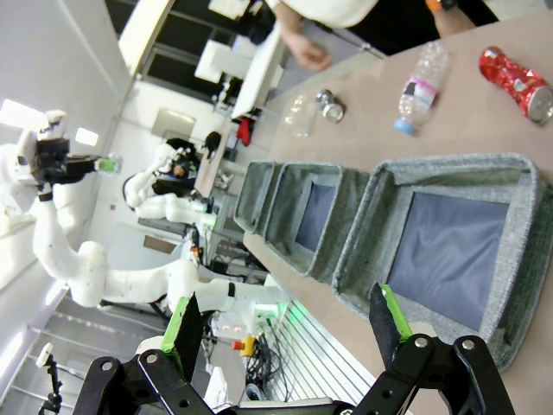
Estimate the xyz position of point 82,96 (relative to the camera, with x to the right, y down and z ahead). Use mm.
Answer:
(-2469, -1533, 3329)

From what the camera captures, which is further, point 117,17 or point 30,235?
point 117,17

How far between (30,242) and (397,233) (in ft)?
11.901

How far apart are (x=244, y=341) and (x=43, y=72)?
2804 millimetres

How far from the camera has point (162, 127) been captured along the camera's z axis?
5.686 metres

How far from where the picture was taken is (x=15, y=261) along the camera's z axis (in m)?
2.360

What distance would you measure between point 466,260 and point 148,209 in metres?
2.492

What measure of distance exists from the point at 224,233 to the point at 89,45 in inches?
111.33

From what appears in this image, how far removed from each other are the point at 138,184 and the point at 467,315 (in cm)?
256.4

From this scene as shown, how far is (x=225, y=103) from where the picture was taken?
17.961ft

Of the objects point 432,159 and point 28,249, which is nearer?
point 432,159

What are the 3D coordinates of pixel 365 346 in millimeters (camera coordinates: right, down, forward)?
(149, 215, 475)

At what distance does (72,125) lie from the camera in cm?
331.1

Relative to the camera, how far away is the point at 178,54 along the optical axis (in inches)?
223.67

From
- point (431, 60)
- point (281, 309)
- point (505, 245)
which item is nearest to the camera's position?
point (505, 245)

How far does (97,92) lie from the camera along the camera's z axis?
12.741ft

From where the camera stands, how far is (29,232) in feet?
8.715

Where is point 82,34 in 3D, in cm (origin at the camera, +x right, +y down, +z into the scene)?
(-208.2, -196.8, 255.7)

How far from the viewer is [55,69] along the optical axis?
230.3 cm

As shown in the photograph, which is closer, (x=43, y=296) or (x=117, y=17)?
(x=43, y=296)

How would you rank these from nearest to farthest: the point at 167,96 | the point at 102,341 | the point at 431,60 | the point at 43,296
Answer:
the point at 431,60, the point at 43,296, the point at 102,341, the point at 167,96

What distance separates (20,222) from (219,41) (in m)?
5.296

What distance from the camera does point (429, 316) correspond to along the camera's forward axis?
14.49 inches
